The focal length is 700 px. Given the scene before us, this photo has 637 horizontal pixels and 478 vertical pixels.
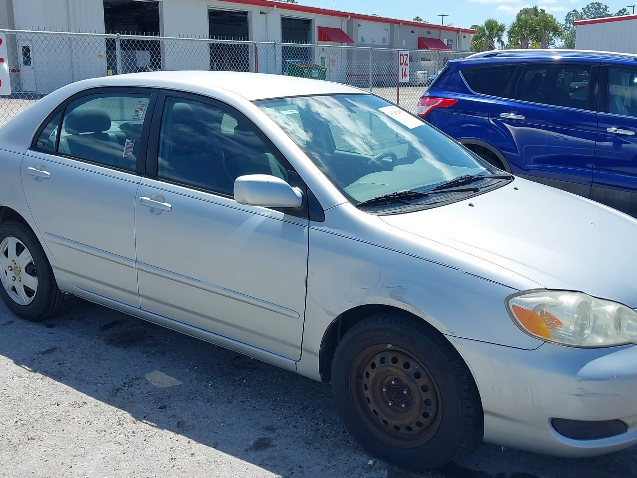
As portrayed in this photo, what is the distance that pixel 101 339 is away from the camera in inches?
179

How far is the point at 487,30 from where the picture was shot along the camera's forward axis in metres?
60.6

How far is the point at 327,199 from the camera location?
3.26 metres

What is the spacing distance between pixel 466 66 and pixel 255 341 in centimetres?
549

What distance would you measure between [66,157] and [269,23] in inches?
1319

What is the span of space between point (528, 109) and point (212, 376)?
16.2ft

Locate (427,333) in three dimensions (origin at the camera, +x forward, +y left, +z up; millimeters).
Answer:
(2918, -457, -398)

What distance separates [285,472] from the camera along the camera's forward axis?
312cm

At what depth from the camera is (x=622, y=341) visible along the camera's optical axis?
2.77 metres

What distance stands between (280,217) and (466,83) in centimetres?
525

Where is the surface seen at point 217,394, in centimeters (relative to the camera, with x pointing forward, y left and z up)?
(384, 56, -86)

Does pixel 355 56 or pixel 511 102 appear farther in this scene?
pixel 355 56

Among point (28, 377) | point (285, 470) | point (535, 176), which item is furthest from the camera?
point (535, 176)

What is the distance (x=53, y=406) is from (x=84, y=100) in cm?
191

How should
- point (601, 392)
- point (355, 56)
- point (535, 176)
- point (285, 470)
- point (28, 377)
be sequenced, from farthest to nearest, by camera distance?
1. point (355, 56)
2. point (535, 176)
3. point (28, 377)
4. point (285, 470)
5. point (601, 392)

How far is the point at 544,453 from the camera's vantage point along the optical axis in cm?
284

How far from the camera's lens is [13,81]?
83.7 ft

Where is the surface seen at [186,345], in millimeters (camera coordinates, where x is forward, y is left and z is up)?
(4479, 843, -681)

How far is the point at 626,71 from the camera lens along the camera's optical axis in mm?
6968

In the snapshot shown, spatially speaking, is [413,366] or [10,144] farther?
[10,144]

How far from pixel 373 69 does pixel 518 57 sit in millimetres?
33948

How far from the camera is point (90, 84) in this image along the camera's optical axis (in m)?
4.45

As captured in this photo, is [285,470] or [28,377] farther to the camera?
[28,377]
